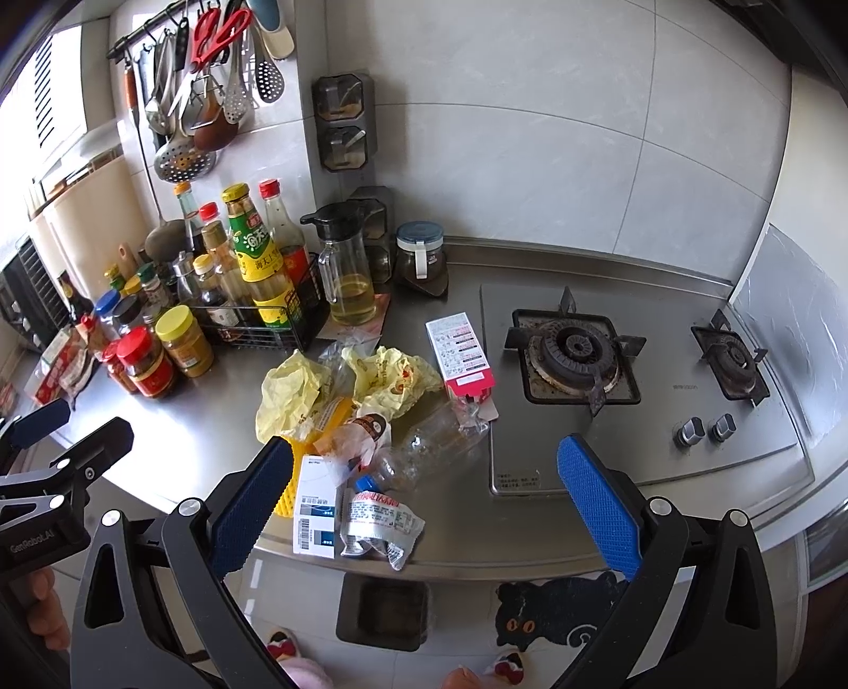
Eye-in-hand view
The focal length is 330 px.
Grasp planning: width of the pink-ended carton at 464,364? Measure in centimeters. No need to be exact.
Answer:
6 centimeters
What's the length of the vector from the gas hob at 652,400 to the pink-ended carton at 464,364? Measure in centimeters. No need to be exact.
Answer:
31 centimeters
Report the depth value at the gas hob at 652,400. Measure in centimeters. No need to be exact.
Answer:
41 centimeters
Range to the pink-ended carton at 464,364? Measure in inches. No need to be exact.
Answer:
16 inches
